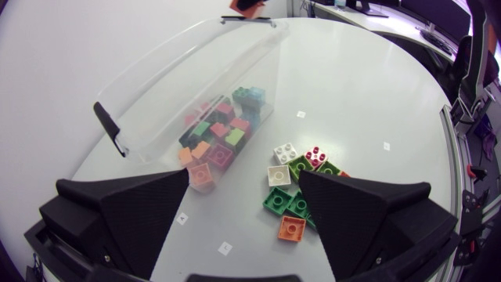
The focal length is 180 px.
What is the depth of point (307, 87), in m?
0.400
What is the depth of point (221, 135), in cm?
22.6
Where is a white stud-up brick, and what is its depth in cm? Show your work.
Position in the image: (286, 153)
Edges: (275, 158), (294, 148)
Apparent size = sqrt((294 - 275)**2 + (158 - 148)**2) = 21 px
True size ~ 3.5 cm
Distance = focal length * true size / apparent size = 180 * 3.5 / 21 = 30.0 cm
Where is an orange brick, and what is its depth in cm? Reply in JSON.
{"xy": [293, 224], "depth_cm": 20.2}
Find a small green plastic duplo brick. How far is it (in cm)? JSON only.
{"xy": [279, 199], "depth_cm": 23.2}
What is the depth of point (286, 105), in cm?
37.0
